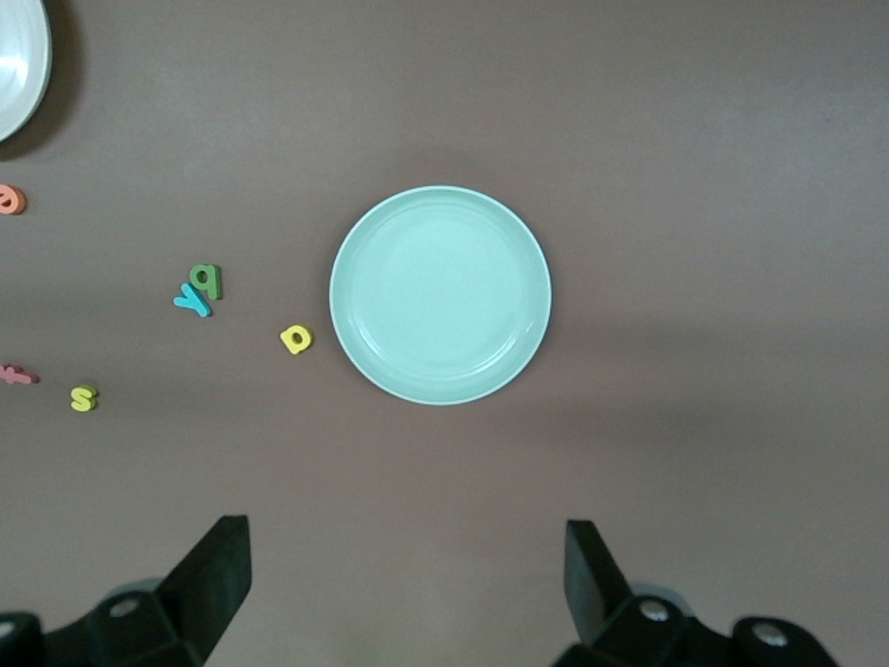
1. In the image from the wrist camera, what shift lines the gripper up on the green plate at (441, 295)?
0.8 cm right, then 5.8 cm up
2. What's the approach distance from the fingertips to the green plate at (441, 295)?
34.7 cm
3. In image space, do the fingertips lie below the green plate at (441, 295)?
yes
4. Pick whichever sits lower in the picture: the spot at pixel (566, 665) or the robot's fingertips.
the spot at pixel (566, 665)
